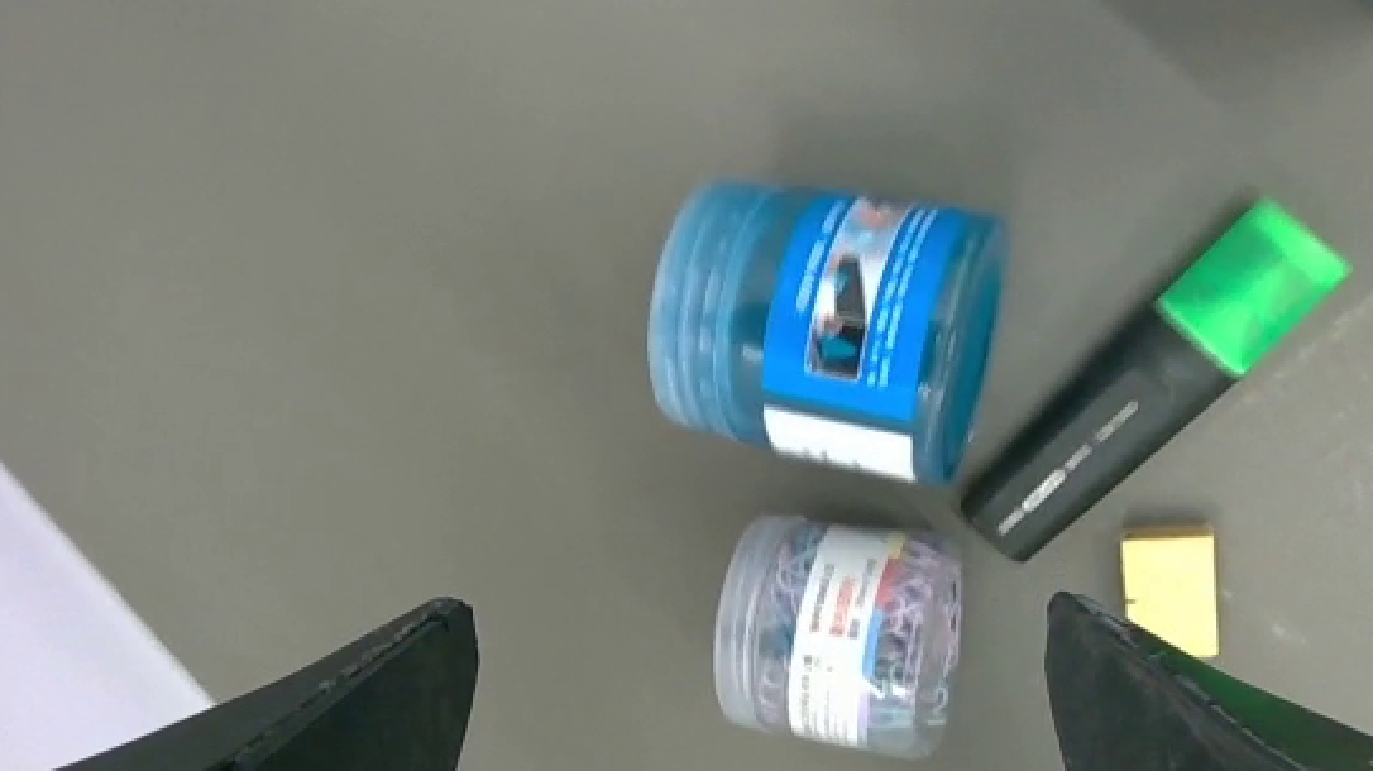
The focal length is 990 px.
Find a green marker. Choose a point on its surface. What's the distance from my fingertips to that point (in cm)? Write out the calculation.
Where the fingertips would meet: at (755, 622), depth ≈ 14.9 cm
Green marker: at (1182, 352), depth ≈ 23.3 cm
Ahead = object depth - fingertip depth = 23.3 - 14.9 = 8.4 cm
Right of the fingertips ≈ 10.2 cm
Down from the fingertips ≈ -5.3 cm
Distance = √(ahead² + right² + down²) = √(8.4² + 10.2² + (-5.3)²) = 14.2 cm
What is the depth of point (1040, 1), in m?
0.24
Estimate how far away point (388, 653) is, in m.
0.12
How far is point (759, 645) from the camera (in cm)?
25.1
